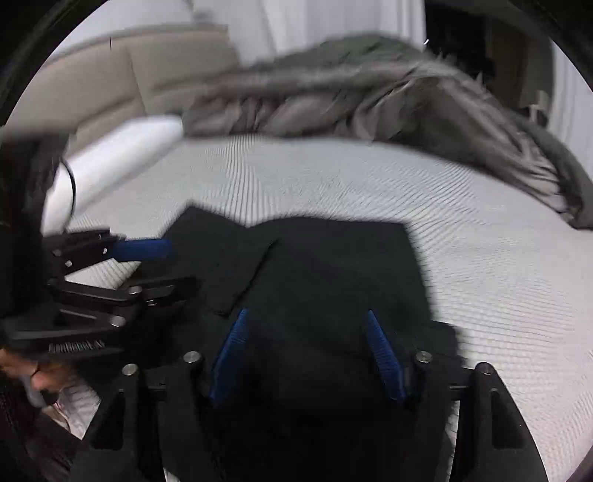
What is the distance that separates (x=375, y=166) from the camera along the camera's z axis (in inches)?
17.58

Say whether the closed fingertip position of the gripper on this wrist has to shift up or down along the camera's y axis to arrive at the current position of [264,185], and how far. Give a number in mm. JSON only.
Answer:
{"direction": "up", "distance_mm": 154}

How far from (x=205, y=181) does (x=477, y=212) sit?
538 millimetres

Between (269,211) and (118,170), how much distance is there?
21.47 inches

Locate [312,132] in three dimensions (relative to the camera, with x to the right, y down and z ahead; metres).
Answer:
(0.024, -0.331, 0.574)

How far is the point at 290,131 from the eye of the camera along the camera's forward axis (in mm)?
564

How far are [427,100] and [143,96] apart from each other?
1.403 meters

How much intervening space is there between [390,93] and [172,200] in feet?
1.771

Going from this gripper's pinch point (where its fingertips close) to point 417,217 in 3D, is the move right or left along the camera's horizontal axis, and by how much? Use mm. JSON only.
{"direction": "right", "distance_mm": 172}

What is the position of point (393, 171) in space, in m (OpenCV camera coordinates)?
(0.188, -0.165, 0.429)

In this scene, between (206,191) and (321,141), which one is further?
(321,141)

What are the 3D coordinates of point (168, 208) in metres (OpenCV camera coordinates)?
(-0.243, -0.076, 0.351)

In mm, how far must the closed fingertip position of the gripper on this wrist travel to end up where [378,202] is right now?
271

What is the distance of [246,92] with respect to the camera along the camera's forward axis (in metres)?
0.503

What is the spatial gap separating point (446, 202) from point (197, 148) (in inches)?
26.12

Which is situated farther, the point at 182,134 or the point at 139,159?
the point at 182,134

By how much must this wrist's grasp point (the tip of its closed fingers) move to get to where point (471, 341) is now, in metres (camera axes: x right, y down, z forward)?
(0.162, 0.052, 0.033)

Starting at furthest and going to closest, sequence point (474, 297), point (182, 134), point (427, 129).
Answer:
point (182, 134)
point (427, 129)
point (474, 297)

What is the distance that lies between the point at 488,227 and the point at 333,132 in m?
0.470

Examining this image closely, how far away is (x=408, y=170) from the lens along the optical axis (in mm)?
438

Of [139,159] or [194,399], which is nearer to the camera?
[194,399]

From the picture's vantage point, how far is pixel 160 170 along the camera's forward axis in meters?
0.494

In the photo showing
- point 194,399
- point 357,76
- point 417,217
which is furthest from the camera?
point 357,76

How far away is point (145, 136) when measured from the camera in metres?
0.549

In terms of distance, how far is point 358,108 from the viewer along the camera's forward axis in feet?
1.605

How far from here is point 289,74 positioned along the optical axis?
1.421 feet

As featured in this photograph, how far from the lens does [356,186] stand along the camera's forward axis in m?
0.380
